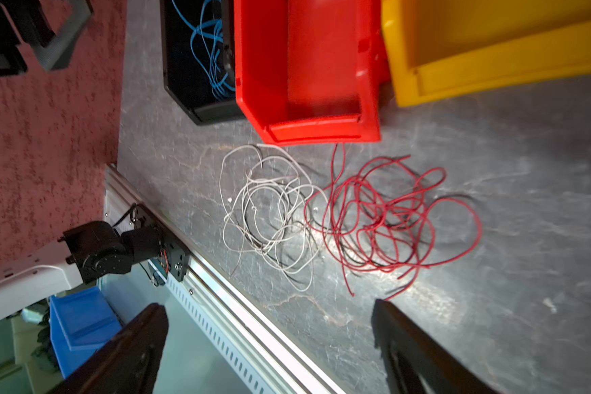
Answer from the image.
Q1. how far is the yellow bin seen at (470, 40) away from the gripper tips
(in cm) Leave out the unit.
A1. 23.2

